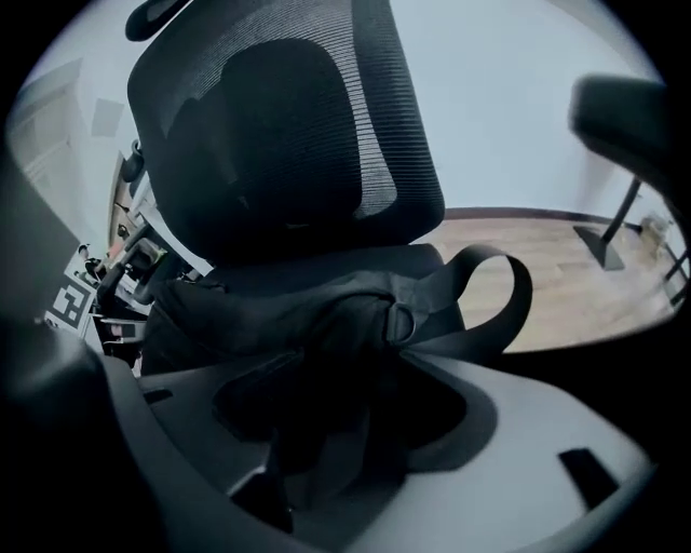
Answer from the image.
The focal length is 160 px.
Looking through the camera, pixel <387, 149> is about 13.7 centimeters away.
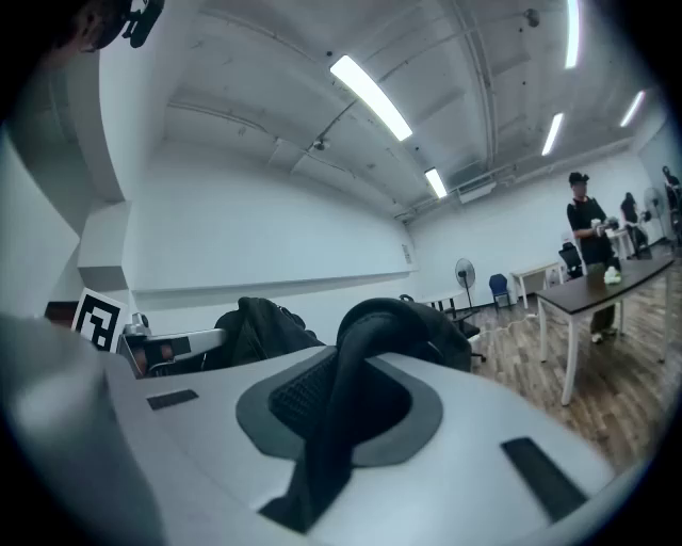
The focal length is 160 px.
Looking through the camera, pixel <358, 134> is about 187.5 centimeters away.
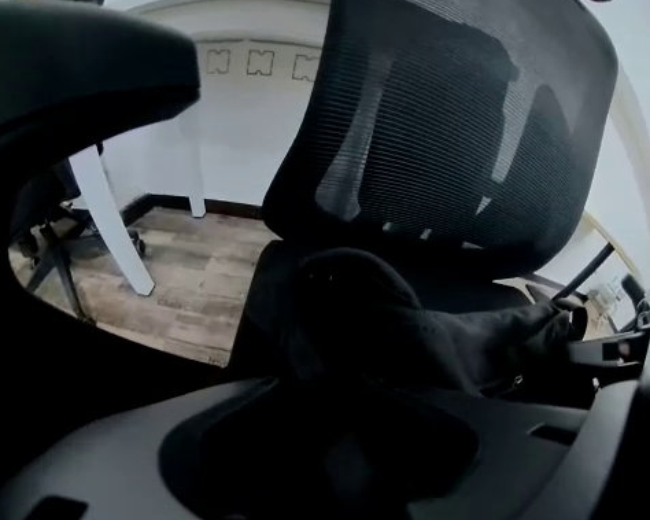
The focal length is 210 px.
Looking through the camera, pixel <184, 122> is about 65.1 centimeters away.
